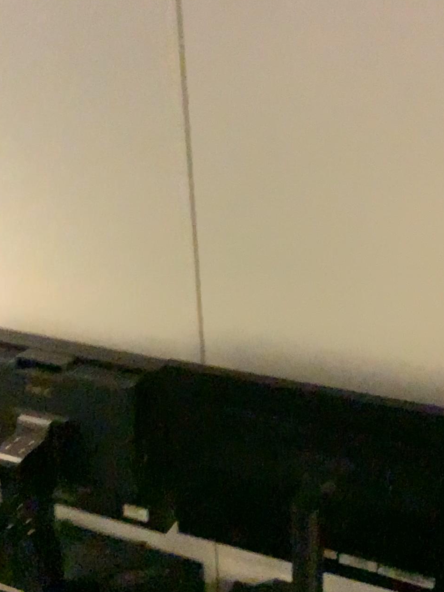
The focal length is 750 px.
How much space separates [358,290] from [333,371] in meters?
0.15

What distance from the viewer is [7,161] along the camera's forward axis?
135 centimetres

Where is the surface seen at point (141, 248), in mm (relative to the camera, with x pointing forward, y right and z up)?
(1281, -137, 80)

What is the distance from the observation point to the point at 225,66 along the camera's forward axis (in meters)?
1.08

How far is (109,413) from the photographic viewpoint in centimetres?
130

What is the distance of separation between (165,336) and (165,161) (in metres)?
0.32

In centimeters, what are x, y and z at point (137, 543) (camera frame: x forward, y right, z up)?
(154, -17, -51)

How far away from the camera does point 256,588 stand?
1.44 m

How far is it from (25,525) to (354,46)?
1.20m

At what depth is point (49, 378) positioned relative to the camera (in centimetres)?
134

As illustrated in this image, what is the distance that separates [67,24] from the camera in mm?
1174

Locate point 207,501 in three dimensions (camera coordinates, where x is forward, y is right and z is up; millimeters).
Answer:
(1310, -25, -362)

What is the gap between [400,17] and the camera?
3.12ft

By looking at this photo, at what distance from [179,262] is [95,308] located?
227mm

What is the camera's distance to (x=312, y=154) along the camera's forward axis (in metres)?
1.07

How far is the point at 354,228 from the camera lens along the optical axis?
1089 millimetres
